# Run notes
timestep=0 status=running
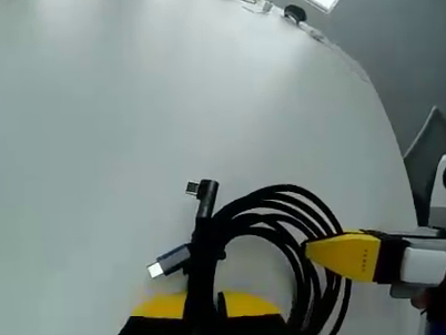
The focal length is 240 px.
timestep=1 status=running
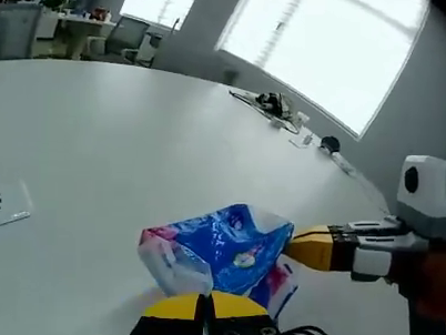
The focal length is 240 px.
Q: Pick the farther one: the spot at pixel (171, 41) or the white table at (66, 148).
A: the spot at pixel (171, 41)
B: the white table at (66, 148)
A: A
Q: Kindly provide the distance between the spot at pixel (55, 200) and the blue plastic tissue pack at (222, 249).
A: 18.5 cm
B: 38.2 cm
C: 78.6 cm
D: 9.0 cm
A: A
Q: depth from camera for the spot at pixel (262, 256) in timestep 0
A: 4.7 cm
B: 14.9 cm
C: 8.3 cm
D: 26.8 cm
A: B
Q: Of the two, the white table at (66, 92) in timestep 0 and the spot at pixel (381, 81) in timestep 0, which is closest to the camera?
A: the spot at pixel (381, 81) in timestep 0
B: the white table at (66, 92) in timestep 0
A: B
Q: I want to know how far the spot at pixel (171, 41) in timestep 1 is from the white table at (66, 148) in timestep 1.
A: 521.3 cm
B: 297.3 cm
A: B
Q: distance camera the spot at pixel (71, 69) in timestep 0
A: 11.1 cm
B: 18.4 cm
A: B
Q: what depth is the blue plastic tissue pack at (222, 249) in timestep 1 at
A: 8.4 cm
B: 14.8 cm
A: B
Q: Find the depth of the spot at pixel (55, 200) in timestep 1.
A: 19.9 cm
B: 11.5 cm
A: A
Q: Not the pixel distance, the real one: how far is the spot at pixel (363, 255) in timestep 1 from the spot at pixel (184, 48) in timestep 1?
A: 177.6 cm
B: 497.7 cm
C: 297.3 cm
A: C
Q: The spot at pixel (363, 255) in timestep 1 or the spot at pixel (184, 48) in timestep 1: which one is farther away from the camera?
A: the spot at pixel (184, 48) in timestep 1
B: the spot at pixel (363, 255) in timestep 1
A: A
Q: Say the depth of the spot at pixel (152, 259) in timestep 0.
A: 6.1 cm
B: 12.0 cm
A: B
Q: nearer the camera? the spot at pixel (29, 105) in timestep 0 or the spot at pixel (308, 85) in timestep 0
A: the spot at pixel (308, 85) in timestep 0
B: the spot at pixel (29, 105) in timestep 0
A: B
